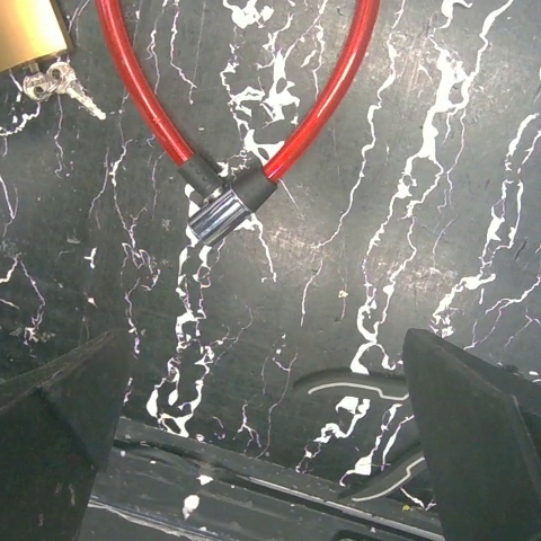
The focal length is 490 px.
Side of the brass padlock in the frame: left.
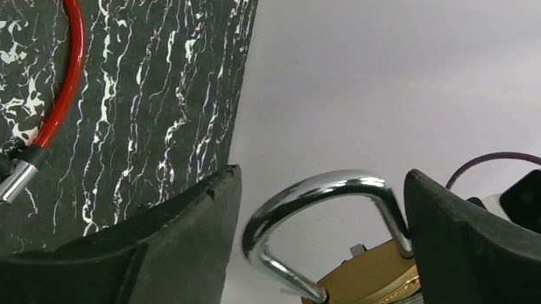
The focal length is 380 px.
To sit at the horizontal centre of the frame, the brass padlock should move left.
